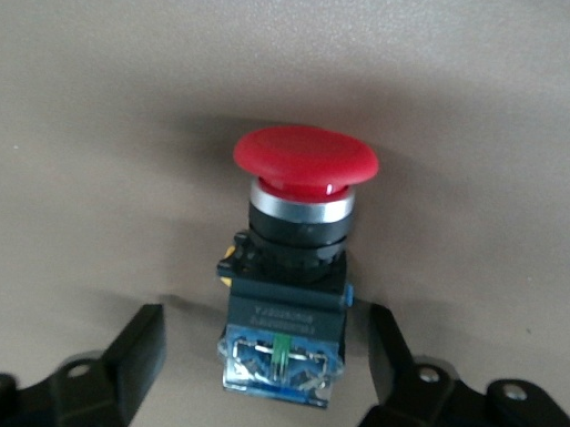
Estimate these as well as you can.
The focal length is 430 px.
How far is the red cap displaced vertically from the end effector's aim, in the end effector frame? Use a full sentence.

Relative to where the jaws point in the wrist view, the red cap is 6.7 centimetres up.

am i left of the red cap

Yes

